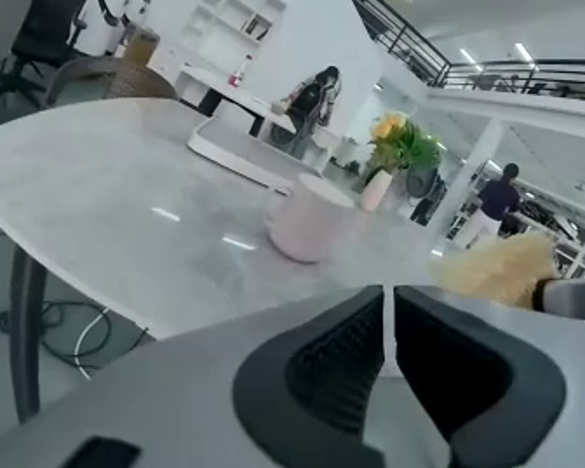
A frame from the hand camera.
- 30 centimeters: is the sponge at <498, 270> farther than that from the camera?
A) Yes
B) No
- B) No
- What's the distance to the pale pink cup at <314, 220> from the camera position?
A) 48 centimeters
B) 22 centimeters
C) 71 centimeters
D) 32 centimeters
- D) 32 centimeters
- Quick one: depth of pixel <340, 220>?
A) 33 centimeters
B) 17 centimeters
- A) 33 centimeters
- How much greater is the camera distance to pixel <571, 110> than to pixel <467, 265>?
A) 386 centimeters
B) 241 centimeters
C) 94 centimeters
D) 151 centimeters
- D) 151 centimeters
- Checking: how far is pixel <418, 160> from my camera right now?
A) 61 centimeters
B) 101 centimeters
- A) 61 centimeters
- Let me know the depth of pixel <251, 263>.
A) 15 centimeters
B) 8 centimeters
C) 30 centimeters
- C) 30 centimeters
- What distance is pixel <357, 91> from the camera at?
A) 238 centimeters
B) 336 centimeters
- B) 336 centimeters
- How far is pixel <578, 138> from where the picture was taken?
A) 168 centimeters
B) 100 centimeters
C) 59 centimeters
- A) 168 centimeters
